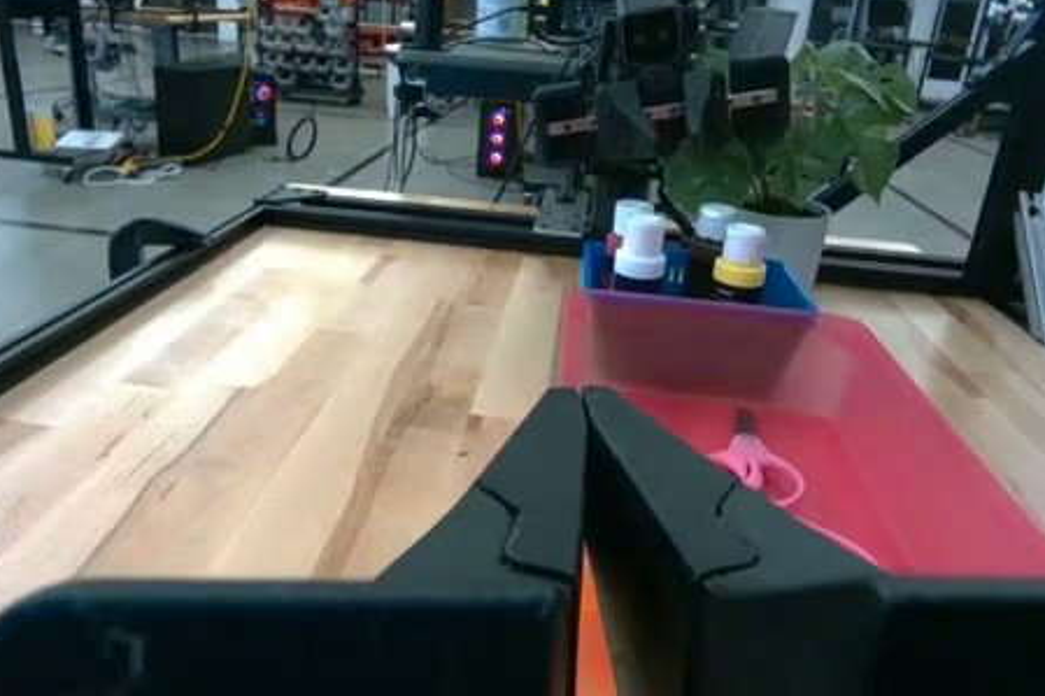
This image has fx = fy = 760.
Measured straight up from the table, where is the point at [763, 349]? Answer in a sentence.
Measured up from the table, the point at [763, 349] is at 37 millimeters.
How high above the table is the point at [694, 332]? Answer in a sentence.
Relative to the table, the height of the point at [694, 332] is 44 millimeters.
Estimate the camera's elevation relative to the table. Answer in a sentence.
The camera is 246 millimeters above the table.
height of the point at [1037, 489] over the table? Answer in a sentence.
The point at [1037, 489] is 0 millimeters above the table.
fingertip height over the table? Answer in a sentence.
To bring its tips level with the table, the hand must descend 188 millimeters.
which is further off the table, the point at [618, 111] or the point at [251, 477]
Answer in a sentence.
Of the point at [618, 111] and the point at [251, 477], the point at [618, 111] is higher.
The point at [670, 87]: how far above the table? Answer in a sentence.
Measured up from the table, the point at [670, 87] is at 182 millimeters.
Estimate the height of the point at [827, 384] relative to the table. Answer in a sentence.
Relative to the table, the height of the point at [827, 384] is 22 millimeters.
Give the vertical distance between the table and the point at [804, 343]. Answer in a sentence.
Measured up from the table, the point at [804, 343] is at 44 millimeters.
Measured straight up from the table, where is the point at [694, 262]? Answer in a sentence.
Measured up from the table, the point at [694, 262] is at 72 millimeters.
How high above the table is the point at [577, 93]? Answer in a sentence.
Relative to the table, the height of the point at [577, 93] is 171 millimeters.
